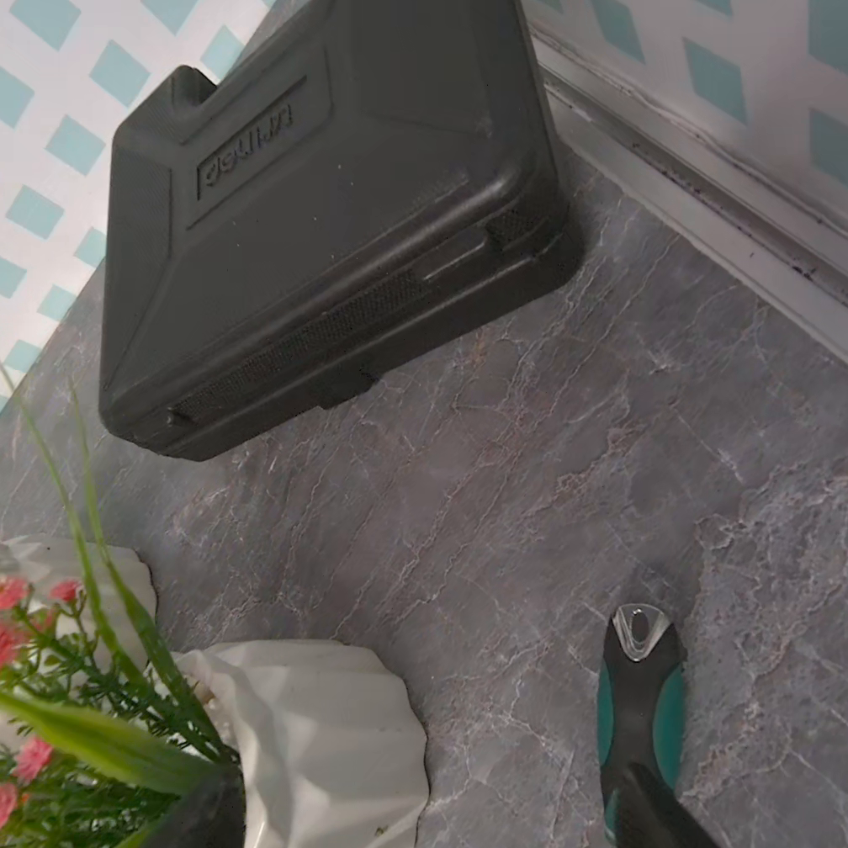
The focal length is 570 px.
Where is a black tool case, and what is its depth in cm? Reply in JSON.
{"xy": [340, 204], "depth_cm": 20.8}
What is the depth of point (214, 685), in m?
0.166
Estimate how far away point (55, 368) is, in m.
0.449
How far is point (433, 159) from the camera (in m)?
0.187
